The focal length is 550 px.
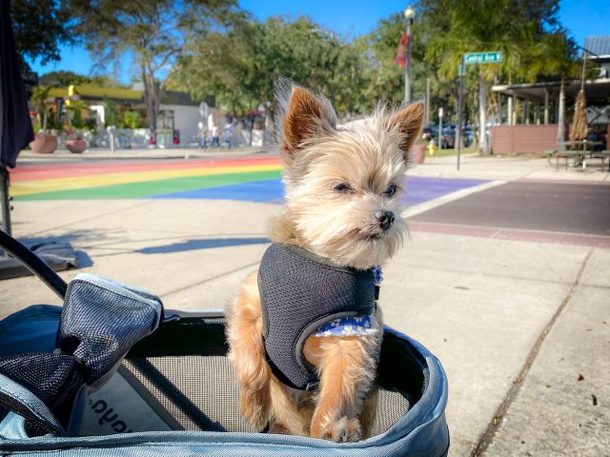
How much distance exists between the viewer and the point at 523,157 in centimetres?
2745

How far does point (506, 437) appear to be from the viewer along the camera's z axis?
2.57 m

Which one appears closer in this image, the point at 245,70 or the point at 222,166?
the point at 222,166

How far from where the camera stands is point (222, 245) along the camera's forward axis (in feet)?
21.8

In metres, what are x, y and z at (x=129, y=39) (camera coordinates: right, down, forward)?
(-12.22, -13.14, 37.91)

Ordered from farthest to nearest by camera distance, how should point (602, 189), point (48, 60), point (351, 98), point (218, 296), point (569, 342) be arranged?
point (351, 98) > point (48, 60) > point (602, 189) > point (218, 296) > point (569, 342)

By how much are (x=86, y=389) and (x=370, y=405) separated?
0.92 meters

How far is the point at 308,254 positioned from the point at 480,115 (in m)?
30.5

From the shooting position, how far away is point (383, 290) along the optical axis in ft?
16.1

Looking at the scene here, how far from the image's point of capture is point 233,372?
224 cm

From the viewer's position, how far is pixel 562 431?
102 inches

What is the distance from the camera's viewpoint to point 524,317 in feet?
13.9

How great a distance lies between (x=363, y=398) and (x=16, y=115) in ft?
14.1

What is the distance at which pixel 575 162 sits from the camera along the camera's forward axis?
63.8ft

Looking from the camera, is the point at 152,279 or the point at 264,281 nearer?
the point at 264,281

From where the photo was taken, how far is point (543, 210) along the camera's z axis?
9867 millimetres

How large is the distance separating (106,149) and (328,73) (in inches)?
854

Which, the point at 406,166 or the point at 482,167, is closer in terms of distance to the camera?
the point at 406,166

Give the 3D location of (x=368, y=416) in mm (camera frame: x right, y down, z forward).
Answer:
(218, 647, 1876)

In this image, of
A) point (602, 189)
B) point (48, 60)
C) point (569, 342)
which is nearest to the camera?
point (569, 342)

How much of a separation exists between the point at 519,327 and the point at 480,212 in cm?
586

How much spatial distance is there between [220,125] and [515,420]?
63029 mm

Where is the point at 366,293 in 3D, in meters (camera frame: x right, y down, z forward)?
(0.20, 0.21, 1.76)
